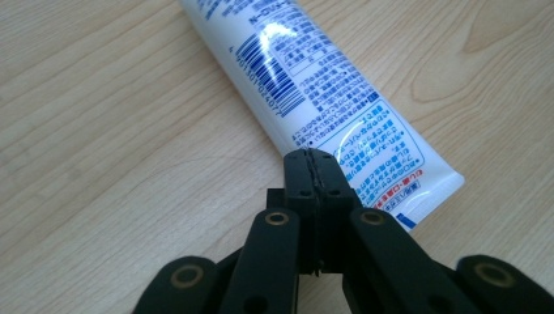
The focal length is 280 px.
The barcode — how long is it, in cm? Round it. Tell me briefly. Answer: Roughly 3 centimetres.
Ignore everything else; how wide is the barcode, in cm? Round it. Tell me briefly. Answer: 1 centimetre wide.
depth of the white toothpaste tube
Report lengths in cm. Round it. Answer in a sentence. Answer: It's about 11 centimetres away.
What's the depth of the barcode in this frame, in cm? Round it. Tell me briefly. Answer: Estimated at 11 centimetres.
